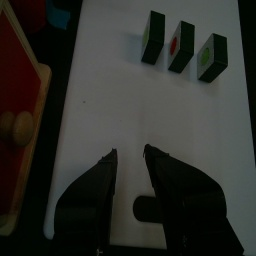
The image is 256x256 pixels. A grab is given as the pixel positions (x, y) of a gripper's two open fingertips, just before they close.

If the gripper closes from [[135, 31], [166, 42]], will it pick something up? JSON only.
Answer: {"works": true}

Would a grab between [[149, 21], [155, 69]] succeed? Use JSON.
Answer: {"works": true}

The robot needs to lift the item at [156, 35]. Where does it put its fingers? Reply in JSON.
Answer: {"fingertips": [[135, 39], [165, 49]]}

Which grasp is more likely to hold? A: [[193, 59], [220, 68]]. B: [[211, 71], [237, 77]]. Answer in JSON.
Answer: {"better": "A", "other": "finger_hits_object"}

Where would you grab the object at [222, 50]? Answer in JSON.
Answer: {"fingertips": [[198, 38], [216, 91]]}

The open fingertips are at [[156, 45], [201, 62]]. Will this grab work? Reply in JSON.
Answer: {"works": false, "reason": "blocked"}

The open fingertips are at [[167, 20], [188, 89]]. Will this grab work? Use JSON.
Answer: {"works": true}

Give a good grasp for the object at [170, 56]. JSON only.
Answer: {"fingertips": [[172, 21], [183, 88]]}

